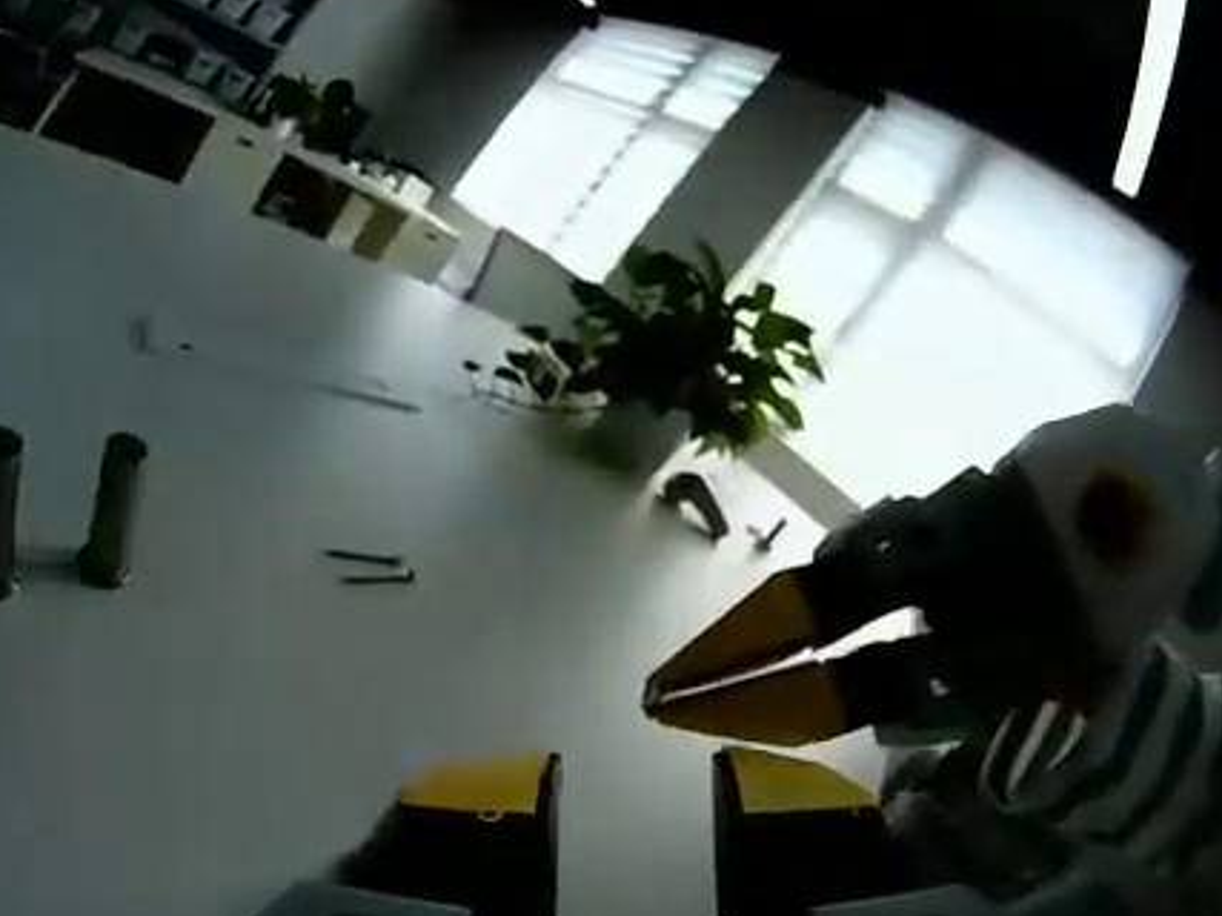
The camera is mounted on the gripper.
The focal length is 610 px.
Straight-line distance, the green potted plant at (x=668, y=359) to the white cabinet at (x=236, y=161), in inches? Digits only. 98.0
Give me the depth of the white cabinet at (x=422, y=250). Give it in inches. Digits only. 116.8
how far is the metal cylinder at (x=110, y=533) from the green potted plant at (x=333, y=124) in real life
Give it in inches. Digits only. 147.9
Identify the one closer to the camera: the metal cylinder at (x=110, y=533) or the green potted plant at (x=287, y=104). metal cylinder
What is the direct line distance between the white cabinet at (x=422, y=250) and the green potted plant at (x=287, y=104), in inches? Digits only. 45.6
